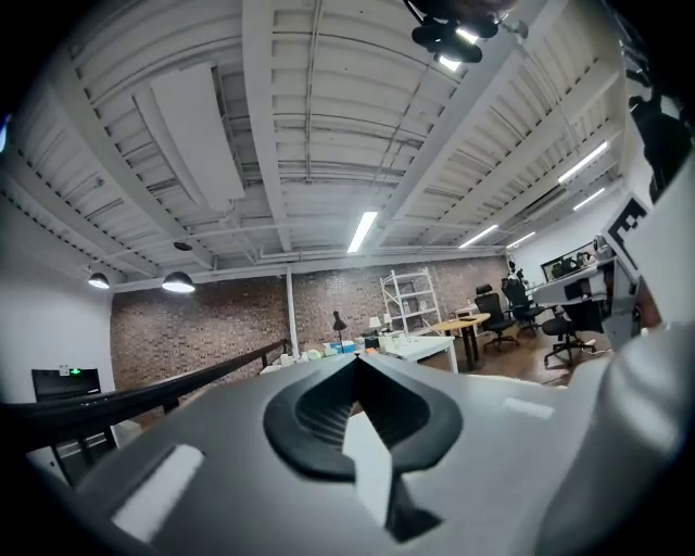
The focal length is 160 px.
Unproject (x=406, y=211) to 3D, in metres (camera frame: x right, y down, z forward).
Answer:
(0.902, -1.012, 2.469)

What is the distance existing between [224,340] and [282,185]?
124.08 inches

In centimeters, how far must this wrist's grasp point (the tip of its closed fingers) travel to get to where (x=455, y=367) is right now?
175.7

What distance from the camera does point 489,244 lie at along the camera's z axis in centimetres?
462.1

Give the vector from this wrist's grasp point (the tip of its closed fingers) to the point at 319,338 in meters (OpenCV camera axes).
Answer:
(-0.646, 1.282, 3.111)

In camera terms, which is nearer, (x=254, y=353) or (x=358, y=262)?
(x=254, y=353)

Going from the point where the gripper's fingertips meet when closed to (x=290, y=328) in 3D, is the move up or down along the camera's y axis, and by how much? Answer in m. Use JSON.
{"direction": "down", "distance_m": 1.031}

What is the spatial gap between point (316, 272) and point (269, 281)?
1.062 metres

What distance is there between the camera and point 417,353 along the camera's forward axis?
1269 millimetres

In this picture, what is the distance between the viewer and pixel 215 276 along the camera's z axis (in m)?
3.040

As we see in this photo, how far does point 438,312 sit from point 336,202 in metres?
3.029

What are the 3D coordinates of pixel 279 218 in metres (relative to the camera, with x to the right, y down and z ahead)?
(-1.077, -0.837, 2.300)

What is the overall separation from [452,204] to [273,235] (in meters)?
3.702

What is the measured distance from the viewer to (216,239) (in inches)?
104.13

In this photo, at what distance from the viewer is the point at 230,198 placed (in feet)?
5.108

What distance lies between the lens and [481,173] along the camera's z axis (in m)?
2.126

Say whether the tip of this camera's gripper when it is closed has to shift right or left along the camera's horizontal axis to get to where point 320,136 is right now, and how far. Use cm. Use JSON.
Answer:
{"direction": "left", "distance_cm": 32.8}

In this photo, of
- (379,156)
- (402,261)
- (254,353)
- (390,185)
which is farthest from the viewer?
(402,261)

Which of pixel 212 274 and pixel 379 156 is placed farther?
pixel 212 274

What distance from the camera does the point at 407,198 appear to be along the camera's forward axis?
2.164m

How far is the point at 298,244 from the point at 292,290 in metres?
1.017

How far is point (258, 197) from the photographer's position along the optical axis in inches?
79.80

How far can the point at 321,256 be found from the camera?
360.0 cm

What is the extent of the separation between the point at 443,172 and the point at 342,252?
2324 millimetres

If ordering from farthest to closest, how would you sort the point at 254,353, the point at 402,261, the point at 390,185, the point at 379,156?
the point at 402,261, the point at 390,185, the point at 379,156, the point at 254,353

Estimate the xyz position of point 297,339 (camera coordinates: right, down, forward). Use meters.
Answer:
(-1.059, 1.296, 3.017)

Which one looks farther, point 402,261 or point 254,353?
point 402,261
